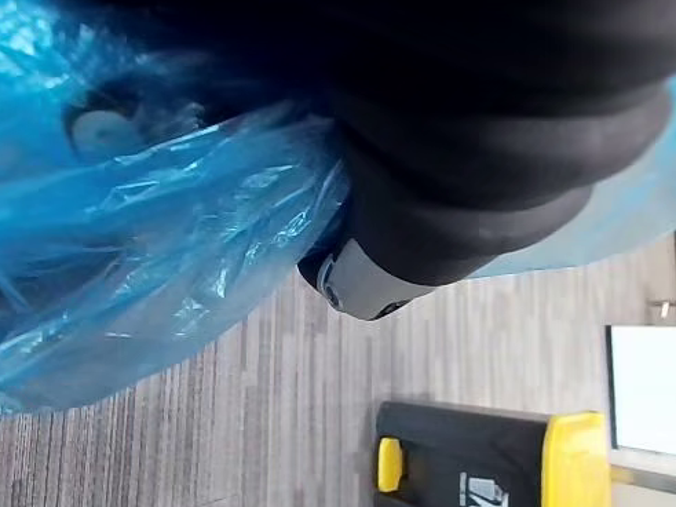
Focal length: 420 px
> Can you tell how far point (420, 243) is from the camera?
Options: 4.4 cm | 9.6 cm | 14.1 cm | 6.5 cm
9.6 cm
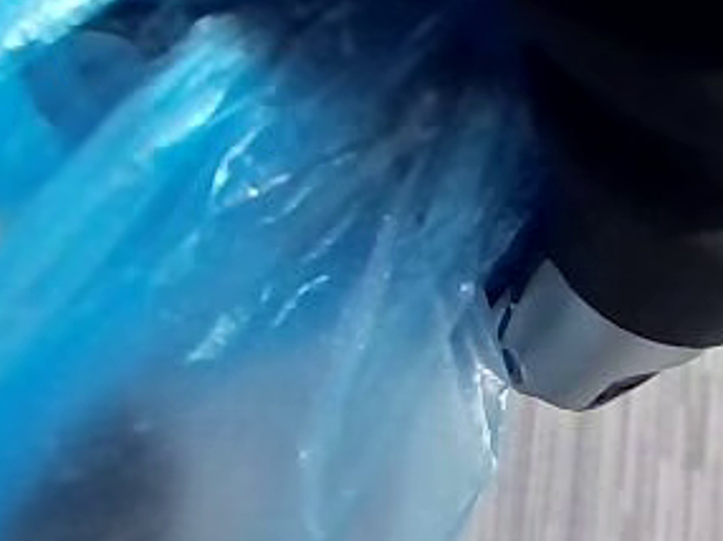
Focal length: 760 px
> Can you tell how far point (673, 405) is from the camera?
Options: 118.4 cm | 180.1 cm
118.4 cm
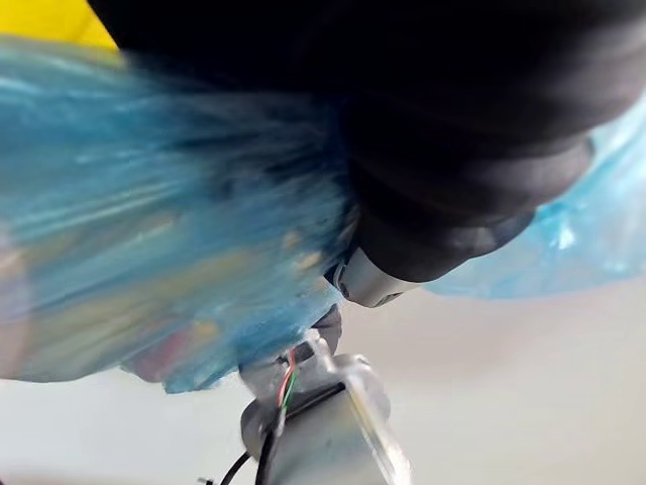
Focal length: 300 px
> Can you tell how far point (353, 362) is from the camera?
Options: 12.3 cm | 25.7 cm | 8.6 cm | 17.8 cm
17.8 cm
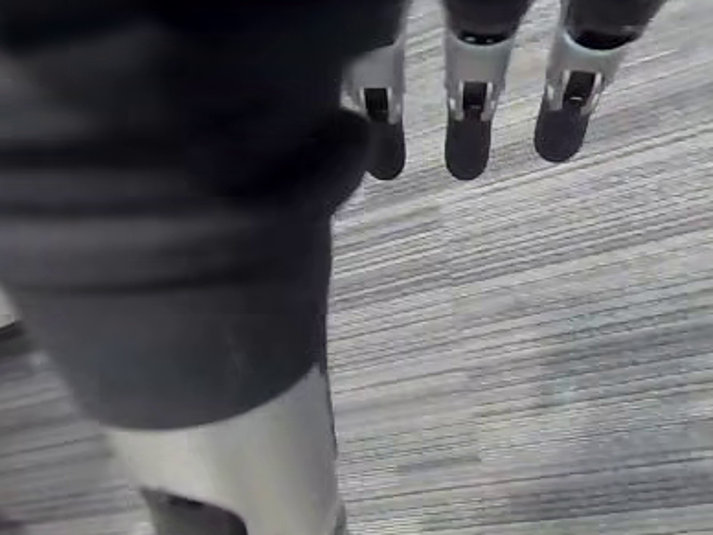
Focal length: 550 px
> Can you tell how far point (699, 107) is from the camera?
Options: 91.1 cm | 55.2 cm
55.2 cm
